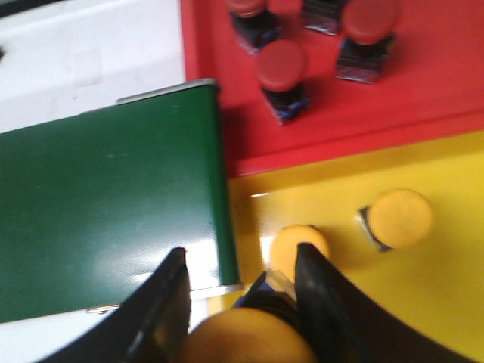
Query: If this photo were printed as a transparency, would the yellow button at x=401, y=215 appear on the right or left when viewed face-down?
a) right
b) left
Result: b)
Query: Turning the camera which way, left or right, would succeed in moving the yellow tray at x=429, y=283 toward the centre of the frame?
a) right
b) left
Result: a)
